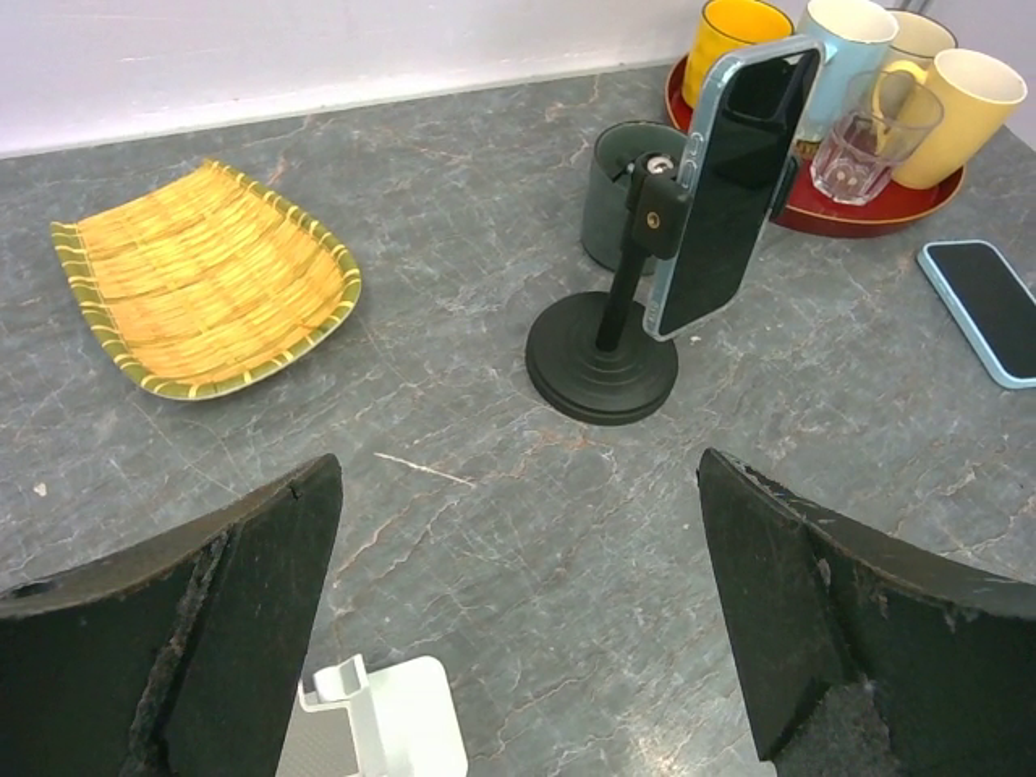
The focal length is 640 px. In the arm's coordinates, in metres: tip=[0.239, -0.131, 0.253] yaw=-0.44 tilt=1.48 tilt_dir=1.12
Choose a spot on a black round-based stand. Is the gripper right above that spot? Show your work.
Black round-based stand: pixel (602, 365)
Where the gripper would land: (485, 673)
Error right in the image: about 0.074 m
Error up in the image: about 0.199 m
Image right, in the arm's axes = (cos(yaw), sin(yaw)) = (cos(-0.44), sin(-0.44)) = (0.905, -0.426)
Image up, in the arm's axes = (-sin(yaw), cos(yaw)) = (0.426, 0.905)
Move = error right * image right + error up * image up = 0.074 * (0.905, -0.426) + 0.199 * (0.426, 0.905) = (0.152, 0.149) m
Goal = tip + move = (0.239, -0.131) + (0.152, 0.149) = (0.391, 0.018) m
Distance to move = sqrt(0.152^2 + 0.149^2) = 0.213 m
Lined up (within 0.02 m)? 0.213 >= 0.02, so no
